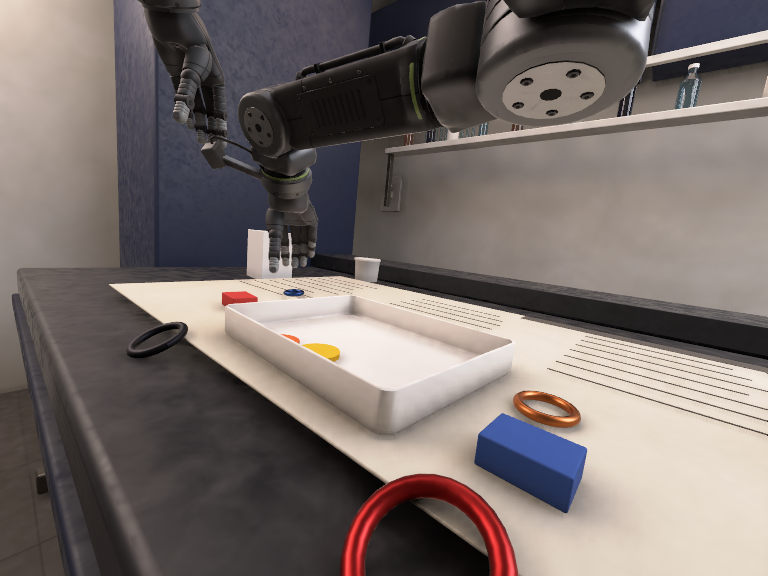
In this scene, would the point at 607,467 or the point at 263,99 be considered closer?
the point at 607,467

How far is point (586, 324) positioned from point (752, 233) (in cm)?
136.3

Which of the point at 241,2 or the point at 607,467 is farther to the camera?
the point at 241,2

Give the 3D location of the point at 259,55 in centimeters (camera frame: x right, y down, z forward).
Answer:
(-66.9, -124.9, 177.8)

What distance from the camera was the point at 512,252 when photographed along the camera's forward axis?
242.4cm

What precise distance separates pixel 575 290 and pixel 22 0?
3038 millimetres

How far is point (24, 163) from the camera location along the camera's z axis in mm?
1762

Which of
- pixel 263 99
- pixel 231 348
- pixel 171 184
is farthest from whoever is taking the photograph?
pixel 171 184

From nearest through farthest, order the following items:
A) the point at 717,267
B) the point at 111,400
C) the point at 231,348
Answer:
the point at 111,400 < the point at 231,348 < the point at 717,267

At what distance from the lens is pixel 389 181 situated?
2603mm

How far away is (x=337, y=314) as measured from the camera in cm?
75.7

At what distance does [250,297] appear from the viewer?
29.44 inches

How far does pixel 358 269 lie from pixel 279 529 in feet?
4.53

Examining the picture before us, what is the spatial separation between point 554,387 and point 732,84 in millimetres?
2252

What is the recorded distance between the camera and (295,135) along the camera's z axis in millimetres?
354

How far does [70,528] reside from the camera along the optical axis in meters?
0.32

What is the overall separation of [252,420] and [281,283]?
81.9 centimetres

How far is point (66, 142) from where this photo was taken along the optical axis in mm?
1867

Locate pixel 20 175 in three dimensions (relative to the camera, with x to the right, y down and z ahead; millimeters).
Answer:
(-1931, -598, 1759)

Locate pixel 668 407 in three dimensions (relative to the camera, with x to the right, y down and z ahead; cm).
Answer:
(38.4, 16.1, 44.7)

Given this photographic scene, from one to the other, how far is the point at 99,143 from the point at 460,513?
8.747ft

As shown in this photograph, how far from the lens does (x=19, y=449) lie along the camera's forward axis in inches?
56.39

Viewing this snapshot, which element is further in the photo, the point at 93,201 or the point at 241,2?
the point at 93,201
